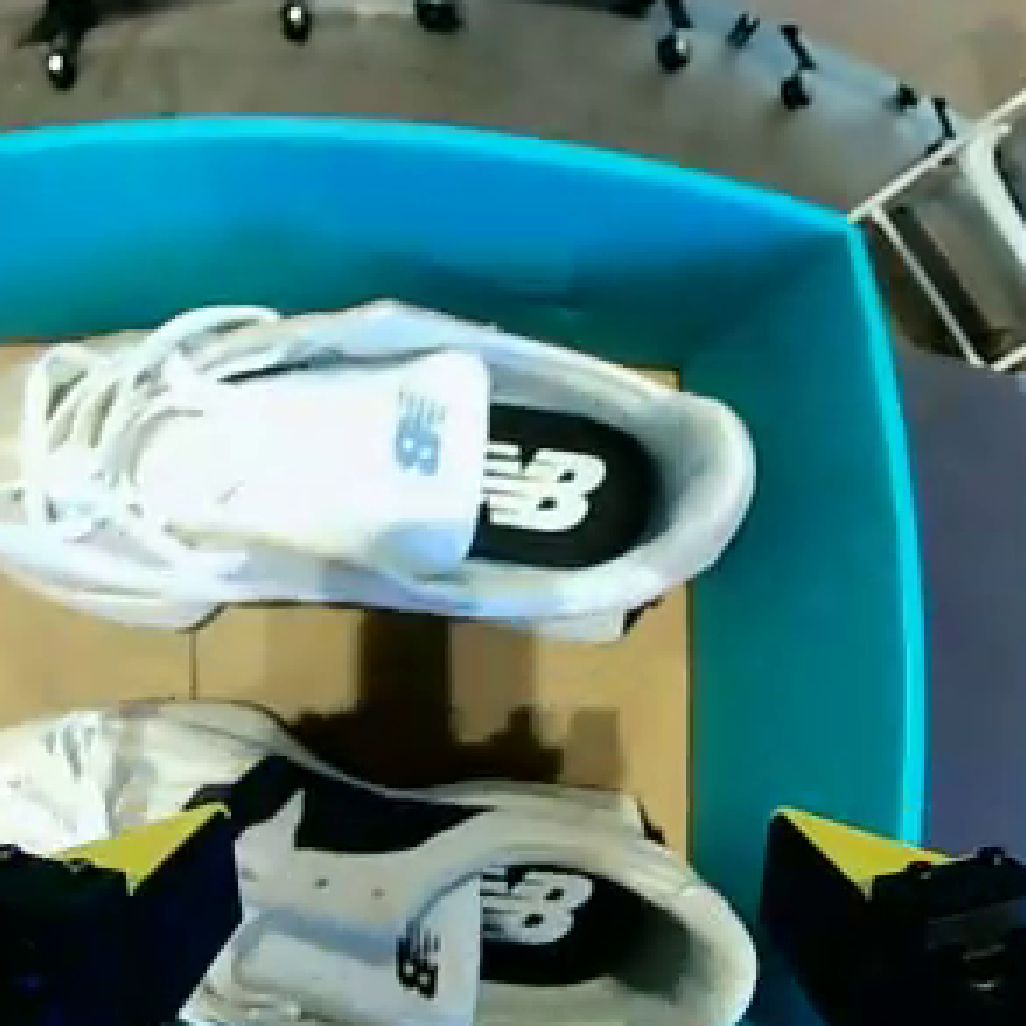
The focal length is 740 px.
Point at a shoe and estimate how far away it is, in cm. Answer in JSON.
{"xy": [390, 453], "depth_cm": 18.9}
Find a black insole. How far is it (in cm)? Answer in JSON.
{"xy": [569, 477], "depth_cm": 21.9}
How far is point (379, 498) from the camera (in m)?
0.188
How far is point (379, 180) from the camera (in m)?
0.191
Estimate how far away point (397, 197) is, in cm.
19.9
